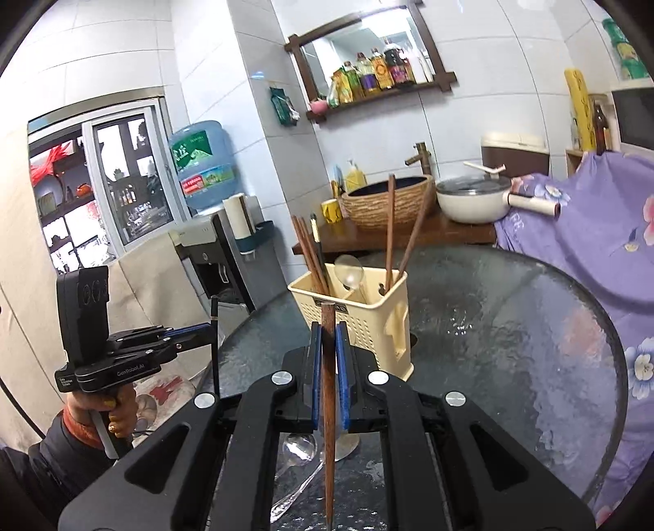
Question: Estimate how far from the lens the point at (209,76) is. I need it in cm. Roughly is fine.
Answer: 90

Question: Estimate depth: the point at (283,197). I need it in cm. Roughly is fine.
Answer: 105

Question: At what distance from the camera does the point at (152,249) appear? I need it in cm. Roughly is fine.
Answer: 98

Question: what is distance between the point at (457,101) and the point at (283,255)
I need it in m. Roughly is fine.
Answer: 1.12

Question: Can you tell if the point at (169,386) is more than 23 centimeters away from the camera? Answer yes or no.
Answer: yes

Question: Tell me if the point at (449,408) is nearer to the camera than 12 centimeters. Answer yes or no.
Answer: yes

